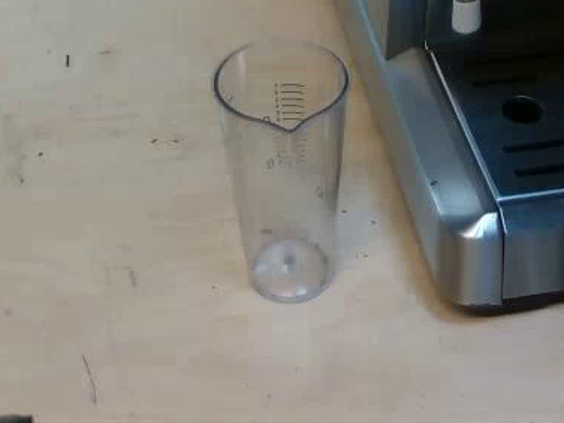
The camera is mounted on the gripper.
Kindly provide the distance between pixel (460, 165) and pixel (367, 126). Give it in cm.
Answer:
11.1
Distance of pixel (494, 136) relative to pixel (464, 133), in cm?
Answer:
1.3
I want to know how far pixel (148, 187) is from pixel (558, 97). Give it in cm.
Answer:
20.7
